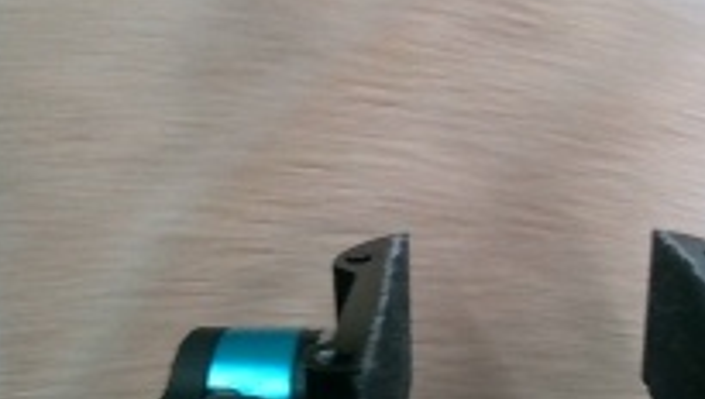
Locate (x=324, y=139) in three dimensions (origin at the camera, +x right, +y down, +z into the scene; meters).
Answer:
(-0.008, -0.018, 0.239)

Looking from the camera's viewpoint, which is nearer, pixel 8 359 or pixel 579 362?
pixel 579 362

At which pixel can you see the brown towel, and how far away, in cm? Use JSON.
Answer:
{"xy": [294, 115], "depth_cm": 24.7}

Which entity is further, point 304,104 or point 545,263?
point 304,104

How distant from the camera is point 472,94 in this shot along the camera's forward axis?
237 mm

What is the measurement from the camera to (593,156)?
0.710 feet

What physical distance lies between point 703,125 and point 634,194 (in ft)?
0.114

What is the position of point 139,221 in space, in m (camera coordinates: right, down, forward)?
(-0.064, 0.007, 0.240)

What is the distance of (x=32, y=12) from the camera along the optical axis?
0.324m

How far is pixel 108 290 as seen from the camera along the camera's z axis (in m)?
0.230

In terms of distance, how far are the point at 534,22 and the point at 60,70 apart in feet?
0.569

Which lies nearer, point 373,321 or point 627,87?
point 373,321

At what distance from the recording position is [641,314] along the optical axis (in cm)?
18.7

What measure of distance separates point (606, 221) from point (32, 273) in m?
0.174

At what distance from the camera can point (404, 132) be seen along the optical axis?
235 millimetres

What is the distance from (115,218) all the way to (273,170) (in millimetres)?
53

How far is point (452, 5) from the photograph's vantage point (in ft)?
0.852

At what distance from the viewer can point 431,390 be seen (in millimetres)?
184
